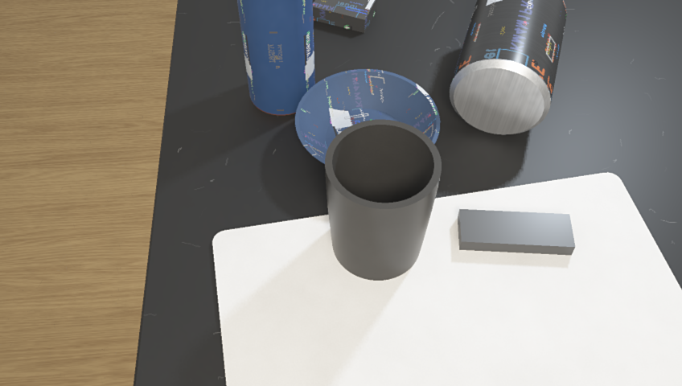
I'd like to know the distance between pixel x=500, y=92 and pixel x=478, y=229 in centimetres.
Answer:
10 centimetres
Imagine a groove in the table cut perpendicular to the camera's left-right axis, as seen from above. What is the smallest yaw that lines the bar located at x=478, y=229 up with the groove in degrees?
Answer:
87 deg
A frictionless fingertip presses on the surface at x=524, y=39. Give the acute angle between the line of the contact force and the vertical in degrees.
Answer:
11 deg
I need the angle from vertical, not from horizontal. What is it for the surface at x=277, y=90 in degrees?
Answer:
0 deg
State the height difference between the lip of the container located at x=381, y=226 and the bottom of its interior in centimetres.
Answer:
8 centimetres
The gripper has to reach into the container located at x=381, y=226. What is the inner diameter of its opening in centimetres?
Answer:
6 centimetres
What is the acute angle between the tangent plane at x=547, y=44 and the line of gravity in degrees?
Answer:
48 deg
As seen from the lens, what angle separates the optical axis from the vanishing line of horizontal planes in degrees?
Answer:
53 deg
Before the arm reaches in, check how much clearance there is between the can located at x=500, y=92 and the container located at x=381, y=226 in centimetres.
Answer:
9 centimetres
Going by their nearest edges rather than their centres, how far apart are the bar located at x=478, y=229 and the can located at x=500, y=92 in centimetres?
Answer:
7 centimetres
